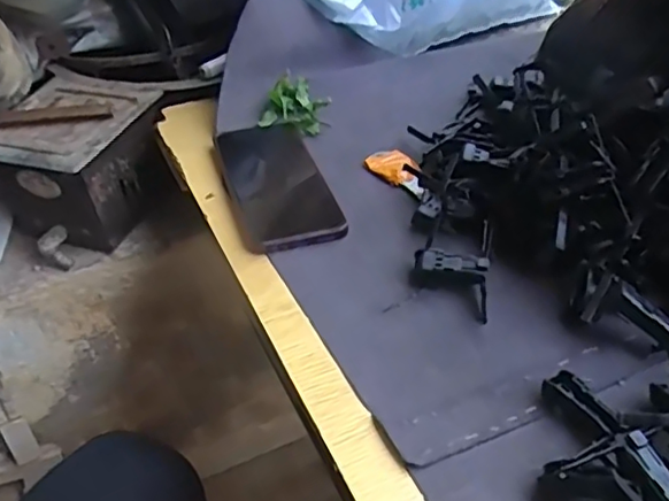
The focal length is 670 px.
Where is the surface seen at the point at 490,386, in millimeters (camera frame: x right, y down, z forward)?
(93, 82, 398)

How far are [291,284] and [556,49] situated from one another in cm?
30.8

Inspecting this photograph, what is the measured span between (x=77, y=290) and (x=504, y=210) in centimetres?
40.8

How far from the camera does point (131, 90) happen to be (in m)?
0.668

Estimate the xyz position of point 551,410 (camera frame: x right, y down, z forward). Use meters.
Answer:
(0.127, 0.094, 0.390)

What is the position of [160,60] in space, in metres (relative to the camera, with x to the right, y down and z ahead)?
(-0.176, -0.192, 0.673)

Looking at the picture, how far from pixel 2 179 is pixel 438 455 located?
54.2 cm

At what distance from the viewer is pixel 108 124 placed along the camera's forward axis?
596mm

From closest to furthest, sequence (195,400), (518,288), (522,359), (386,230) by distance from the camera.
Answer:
(522,359)
(518,288)
(386,230)
(195,400)

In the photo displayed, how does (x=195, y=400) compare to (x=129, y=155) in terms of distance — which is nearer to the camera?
(x=129, y=155)

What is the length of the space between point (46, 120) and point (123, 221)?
0.115m

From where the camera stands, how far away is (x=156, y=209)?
0.678 m

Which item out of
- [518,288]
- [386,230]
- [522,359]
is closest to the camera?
[522,359]

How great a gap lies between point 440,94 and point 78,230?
37.9 cm

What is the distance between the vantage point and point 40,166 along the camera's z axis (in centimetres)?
57.6

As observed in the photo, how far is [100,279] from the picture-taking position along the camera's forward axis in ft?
2.117

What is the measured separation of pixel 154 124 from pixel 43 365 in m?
0.272

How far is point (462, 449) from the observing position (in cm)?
36.6

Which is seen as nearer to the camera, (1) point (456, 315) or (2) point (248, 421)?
(1) point (456, 315)

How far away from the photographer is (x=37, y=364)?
67.5cm

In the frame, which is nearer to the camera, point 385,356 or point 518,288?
point 385,356

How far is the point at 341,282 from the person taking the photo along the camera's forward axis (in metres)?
0.471

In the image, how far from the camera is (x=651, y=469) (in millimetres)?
320
